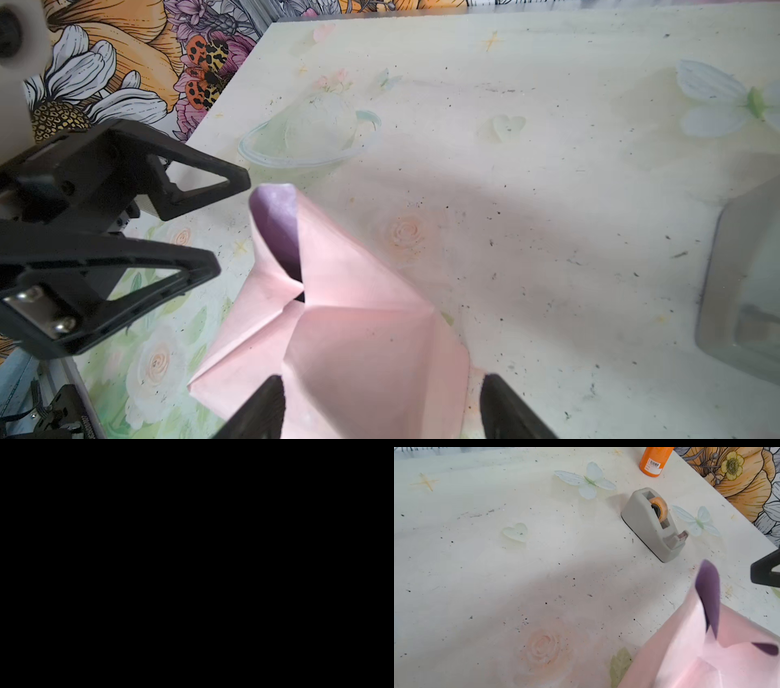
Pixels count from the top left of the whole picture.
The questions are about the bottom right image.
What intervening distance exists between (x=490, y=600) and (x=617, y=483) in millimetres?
329

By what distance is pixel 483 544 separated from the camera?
315 mm

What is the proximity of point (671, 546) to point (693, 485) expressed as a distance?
28.8 cm

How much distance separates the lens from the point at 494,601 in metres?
0.274

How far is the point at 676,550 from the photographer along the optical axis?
1.233 feet

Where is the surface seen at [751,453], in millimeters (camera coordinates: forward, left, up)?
(564, -414, 266)

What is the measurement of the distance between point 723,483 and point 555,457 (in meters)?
0.474

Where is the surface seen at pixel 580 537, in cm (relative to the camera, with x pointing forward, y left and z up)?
(36.7, 0.9, 4.3)

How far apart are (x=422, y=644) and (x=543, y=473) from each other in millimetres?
309

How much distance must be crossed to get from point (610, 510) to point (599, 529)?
2.19 inches

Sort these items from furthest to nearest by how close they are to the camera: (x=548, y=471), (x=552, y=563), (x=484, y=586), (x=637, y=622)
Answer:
1. (x=548, y=471)
2. (x=552, y=563)
3. (x=637, y=622)
4. (x=484, y=586)

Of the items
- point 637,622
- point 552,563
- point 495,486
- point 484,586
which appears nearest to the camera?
point 484,586

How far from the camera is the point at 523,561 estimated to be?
31.5 centimetres

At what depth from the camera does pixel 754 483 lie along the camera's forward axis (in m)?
0.576

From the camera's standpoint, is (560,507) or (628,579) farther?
(560,507)

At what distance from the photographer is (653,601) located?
33.1 centimetres

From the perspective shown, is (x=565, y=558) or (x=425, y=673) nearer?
(x=425, y=673)

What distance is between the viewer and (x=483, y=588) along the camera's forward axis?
0.281 m

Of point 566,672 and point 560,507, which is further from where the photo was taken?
point 560,507

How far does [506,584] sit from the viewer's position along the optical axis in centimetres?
29.1

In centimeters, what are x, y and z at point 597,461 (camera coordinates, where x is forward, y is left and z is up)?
(50.4, -2.6, 20.8)

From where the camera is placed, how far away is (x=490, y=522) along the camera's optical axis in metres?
0.339

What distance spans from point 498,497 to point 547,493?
7.7cm
